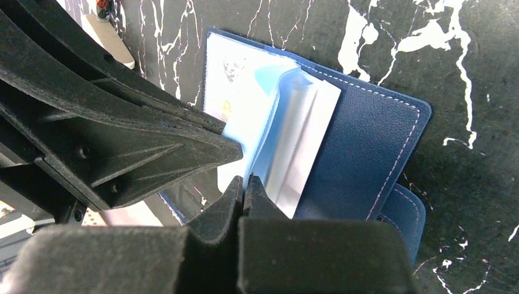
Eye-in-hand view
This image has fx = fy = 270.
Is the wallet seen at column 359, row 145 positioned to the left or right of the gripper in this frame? Right.
